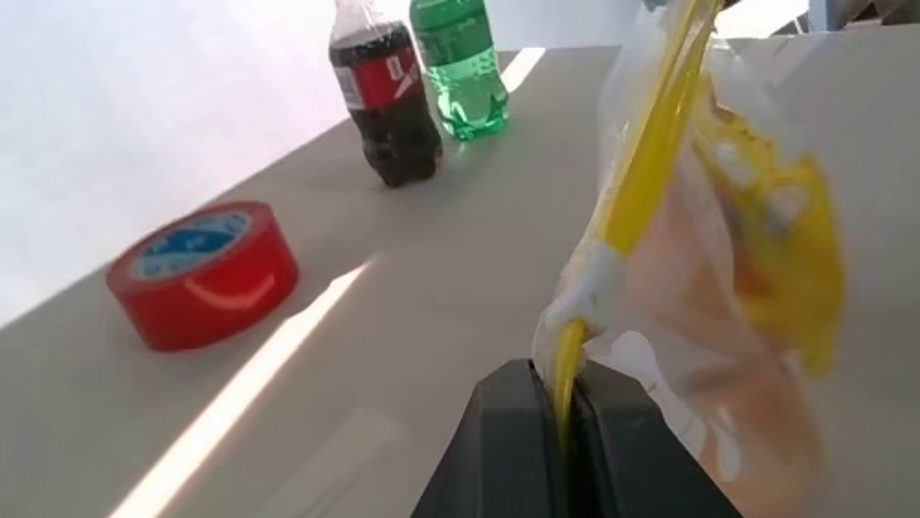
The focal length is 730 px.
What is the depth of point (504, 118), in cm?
61.9
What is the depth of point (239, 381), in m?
0.403
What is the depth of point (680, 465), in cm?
7.0
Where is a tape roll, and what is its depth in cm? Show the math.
Pixel: (208, 274)
Opposite edges: (129, 315), (283, 237)
Size in the image = sqrt((283 - 129)**2 + (315 - 237)**2) = 173 px
True size ~ 10.6 cm
Depth = focal length * true size / size in the image = 730 * 10.6 / 173 = 44.7 cm
